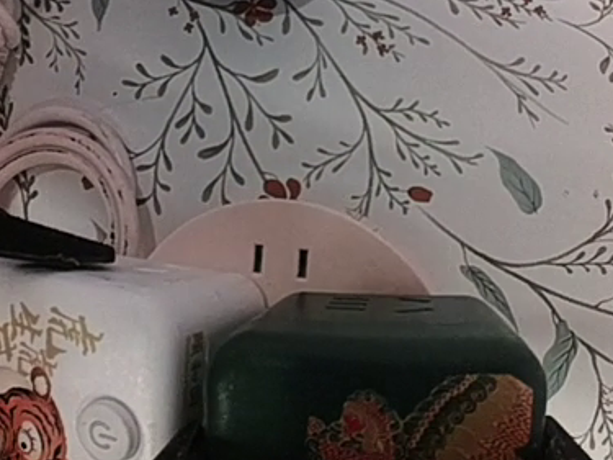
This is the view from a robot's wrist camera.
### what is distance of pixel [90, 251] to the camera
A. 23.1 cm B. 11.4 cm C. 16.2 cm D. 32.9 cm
B. 11.4 cm

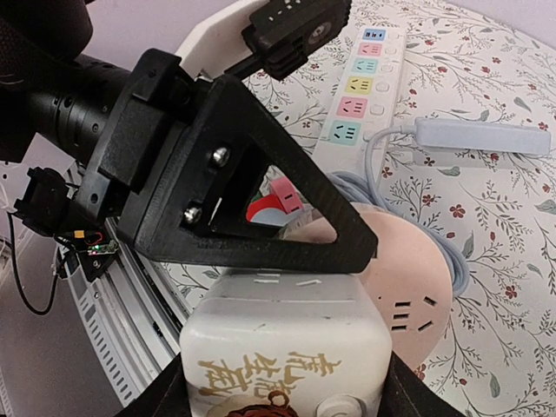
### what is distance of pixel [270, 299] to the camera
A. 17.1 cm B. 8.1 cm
B. 8.1 cm

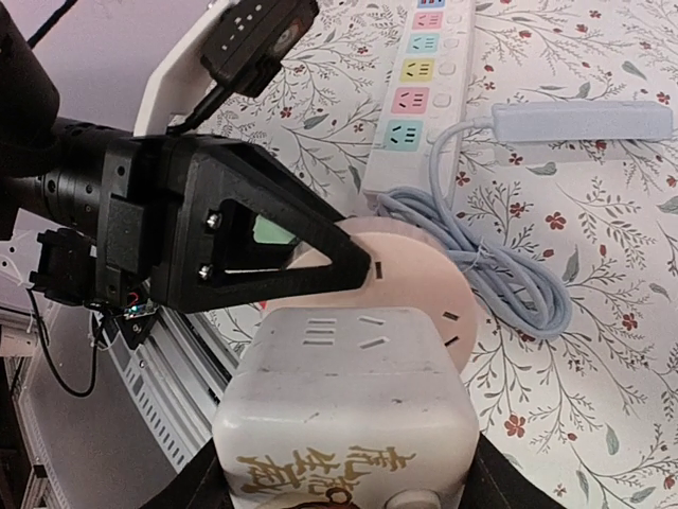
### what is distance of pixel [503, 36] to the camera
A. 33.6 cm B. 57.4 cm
A. 33.6 cm

